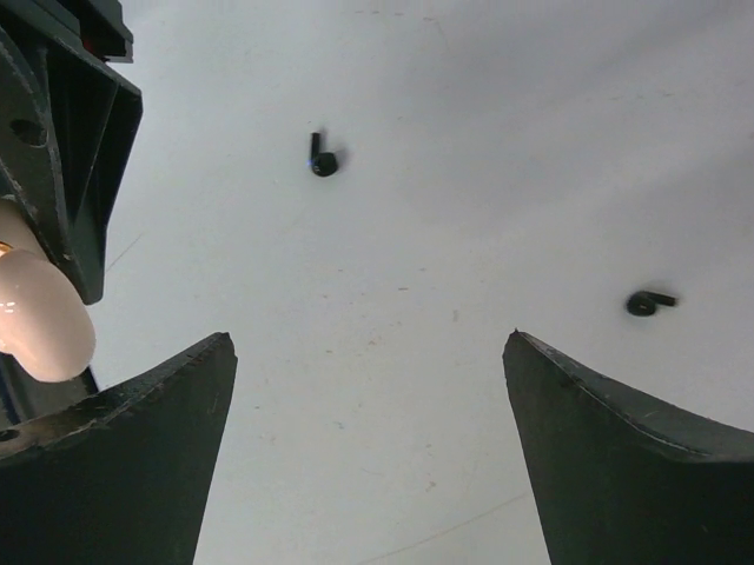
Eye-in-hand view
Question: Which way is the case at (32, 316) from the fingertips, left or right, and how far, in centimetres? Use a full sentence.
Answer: Lining my fingers up with the case at (32, 316) takes a sideways move of 9.6 centimeters left.

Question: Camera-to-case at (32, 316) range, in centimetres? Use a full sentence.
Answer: The case at (32, 316) appears at a camera distance of 14.3 centimeters.

